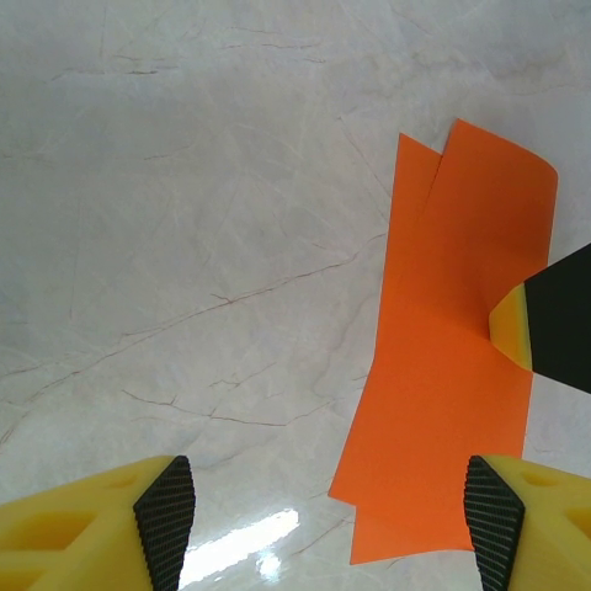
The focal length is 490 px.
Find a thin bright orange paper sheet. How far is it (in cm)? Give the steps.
Position in the image: (445, 399)
Edge pixels: (409, 553), (493, 135)
Apparent size = √((493 - 409)² + (553 - 135)²) = 426 px
Actual size ≈ 21.5 cm
Distance = focal length × actual size / apparent size = 490 × 21.5 / 426 = 24.7 cm
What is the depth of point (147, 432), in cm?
15.2
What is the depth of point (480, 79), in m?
0.263
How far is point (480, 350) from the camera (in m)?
0.243
